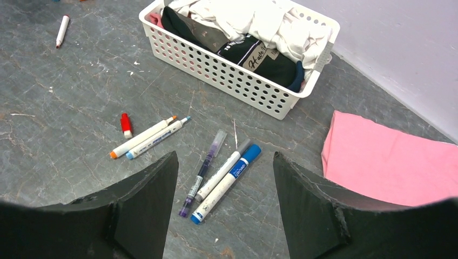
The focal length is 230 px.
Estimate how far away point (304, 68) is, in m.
0.380
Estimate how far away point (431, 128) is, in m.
0.436
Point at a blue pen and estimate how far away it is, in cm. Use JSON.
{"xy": [253, 151], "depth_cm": 35.3}
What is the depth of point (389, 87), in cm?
47.8
